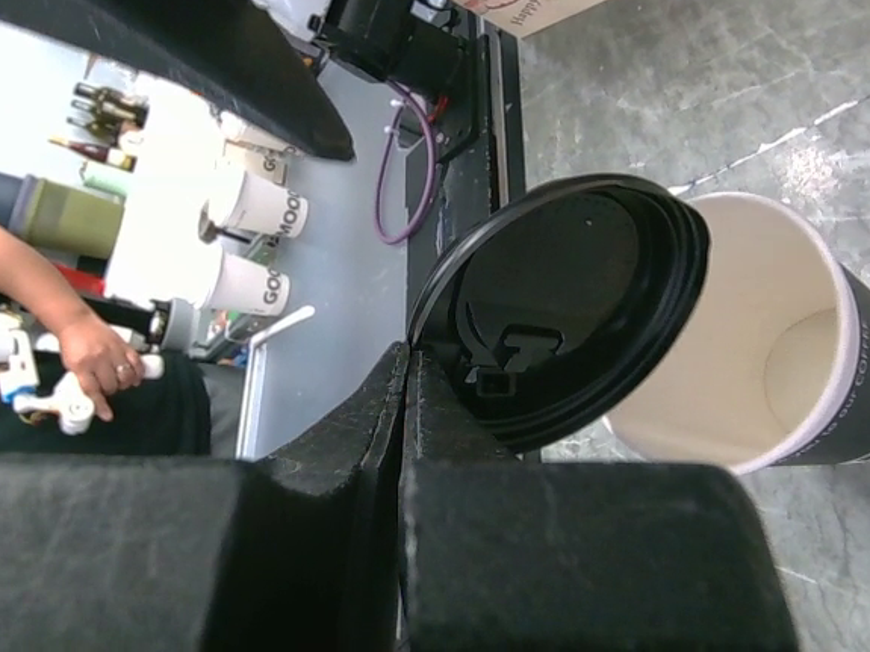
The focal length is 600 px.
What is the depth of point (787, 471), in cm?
25.3
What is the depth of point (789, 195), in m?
0.284
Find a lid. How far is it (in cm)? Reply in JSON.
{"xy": [554, 307], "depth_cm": 16.7}
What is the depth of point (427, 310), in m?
0.144
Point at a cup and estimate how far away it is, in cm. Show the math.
Pixel: (245, 201)
Endpoints: (211, 189), (305, 217)
Apparent span = √((305 − 211)² + (217 − 189)²) = 98 px
Actual span ≈ 13.5 cm
Depth = focal length × actual span / apparent span = 600 × 13.5 / 98 = 82.7 cm
